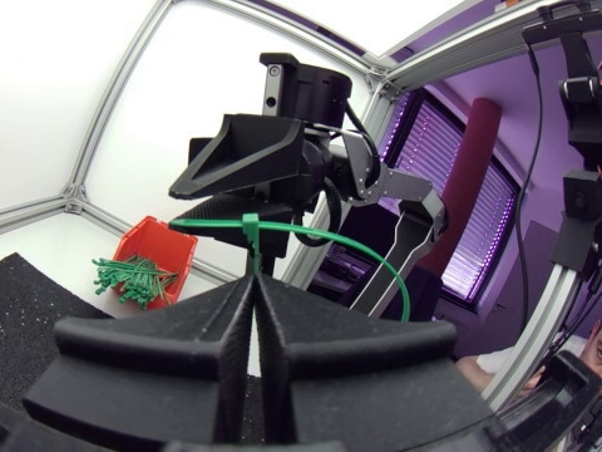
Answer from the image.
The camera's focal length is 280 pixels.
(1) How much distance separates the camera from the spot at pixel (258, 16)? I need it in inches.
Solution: Roughly 25.4 in.
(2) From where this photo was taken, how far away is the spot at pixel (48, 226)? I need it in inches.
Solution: Roughly 19.4 in.
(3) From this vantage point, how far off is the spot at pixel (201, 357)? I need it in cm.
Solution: Roughly 3.7 cm.
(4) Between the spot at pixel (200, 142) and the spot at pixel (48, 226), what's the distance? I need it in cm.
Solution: Roughly 61.5 cm.
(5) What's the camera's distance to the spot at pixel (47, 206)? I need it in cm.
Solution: Roughly 50.1 cm.
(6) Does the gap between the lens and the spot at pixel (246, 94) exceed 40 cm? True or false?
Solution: True.
